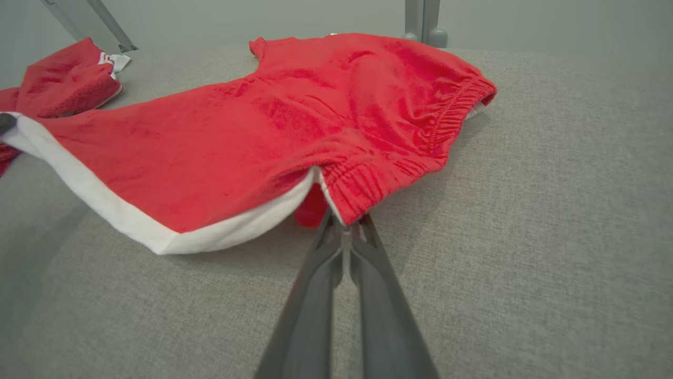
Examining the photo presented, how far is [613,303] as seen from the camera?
0.120 m

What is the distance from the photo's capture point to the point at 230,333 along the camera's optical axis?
0.142 metres

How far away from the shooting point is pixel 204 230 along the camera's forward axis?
145mm

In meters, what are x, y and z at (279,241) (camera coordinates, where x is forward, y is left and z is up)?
(0.166, 0.038, -0.034)

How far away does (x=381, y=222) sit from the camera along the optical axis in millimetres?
161

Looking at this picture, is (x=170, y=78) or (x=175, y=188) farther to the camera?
(x=170, y=78)

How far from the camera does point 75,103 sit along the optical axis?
295 mm

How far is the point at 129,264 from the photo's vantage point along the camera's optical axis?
17.8 cm

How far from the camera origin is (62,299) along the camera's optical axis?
17.7cm

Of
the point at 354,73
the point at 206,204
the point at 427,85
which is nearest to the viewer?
the point at 206,204

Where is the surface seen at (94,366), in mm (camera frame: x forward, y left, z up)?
(149, 150, -109)

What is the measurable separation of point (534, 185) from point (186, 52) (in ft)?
1.525

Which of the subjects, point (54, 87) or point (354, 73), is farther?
point (54, 87)

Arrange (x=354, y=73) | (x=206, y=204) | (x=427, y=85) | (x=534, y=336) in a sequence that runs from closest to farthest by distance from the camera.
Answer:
(x=534, y=336) < (x=206, y=204) < (x=427, y=85) < (x=354, y=73)

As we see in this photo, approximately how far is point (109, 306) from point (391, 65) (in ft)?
0.887

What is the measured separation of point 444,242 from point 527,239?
0.146 ft

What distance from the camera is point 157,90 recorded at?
1.036ft

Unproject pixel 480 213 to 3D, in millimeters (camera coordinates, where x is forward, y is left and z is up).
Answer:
(155, -85, -15)

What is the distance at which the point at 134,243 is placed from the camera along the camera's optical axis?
0.613 ft

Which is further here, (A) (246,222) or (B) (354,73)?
(B) (354,73)

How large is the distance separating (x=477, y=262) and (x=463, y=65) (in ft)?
0.451

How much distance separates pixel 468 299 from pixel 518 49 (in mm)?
578

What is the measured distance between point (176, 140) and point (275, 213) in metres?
0.151
